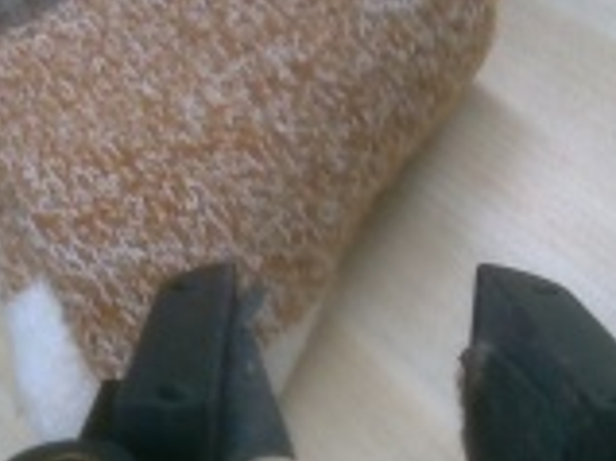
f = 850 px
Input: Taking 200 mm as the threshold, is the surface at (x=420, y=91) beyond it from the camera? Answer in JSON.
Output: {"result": false}
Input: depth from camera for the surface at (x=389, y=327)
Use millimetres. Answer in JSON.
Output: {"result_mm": 166}
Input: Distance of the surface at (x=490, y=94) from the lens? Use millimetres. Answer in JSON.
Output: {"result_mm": 181}
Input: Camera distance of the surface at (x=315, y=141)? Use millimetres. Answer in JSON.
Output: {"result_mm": 139}
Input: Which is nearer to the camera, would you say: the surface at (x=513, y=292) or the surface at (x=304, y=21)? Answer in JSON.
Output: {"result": "surface at (x=513, y=292)"}
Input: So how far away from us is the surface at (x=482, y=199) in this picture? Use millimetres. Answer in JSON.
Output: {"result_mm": 171}
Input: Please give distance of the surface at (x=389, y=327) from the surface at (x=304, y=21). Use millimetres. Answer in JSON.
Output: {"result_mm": 61}
